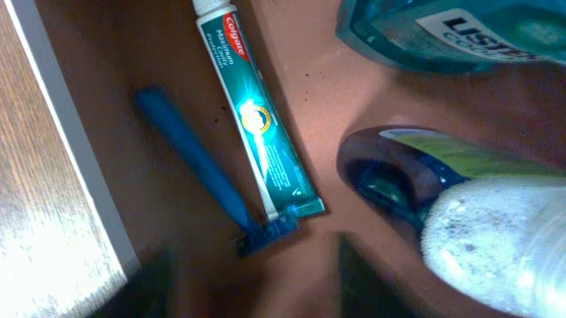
Question: If you swept your eyes down from the top edge of the picture, which of the teal mouthwash bottle @ (468, 13) or the toothpaste tube @ (290, 196) would you come to first?
Answer: the teal mouthwash bottle

Question: If a scanner swept across the photo starting from its left edge, which would it reach first, the toothpaste tube @ (290, 196) or the teal mouthwash bottle @ (468, 13)?
Answer: the toothpaste tube

Question: If someone said the camera shows the teal mouthwash bottle @ (468, 13) on the gripper's right, would you disagree or agree?
Answer: agree

Question: Would the camera flash's light be weaker by the time it reached the teal mouthwash bottle @ (468, 13) than at the toothpaste tube @ (290, 196)?
Answer: no

